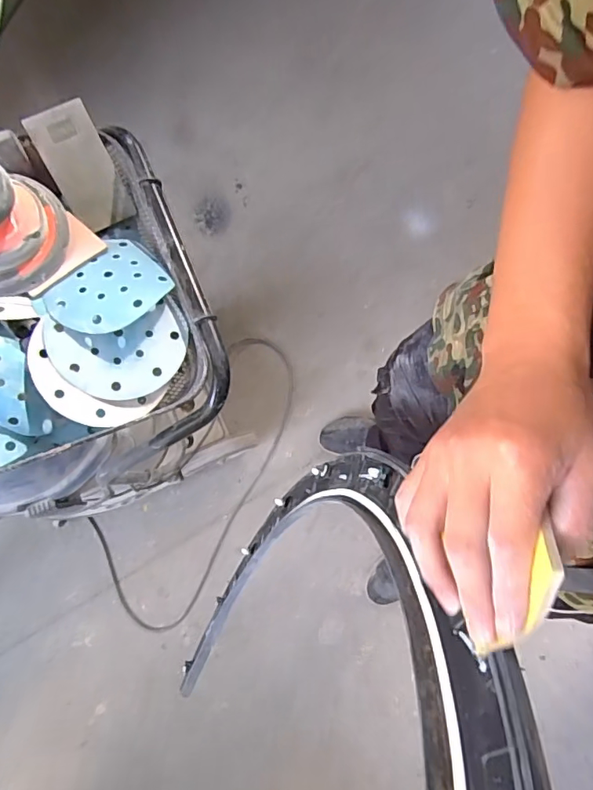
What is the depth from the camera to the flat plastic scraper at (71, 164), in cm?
59.2
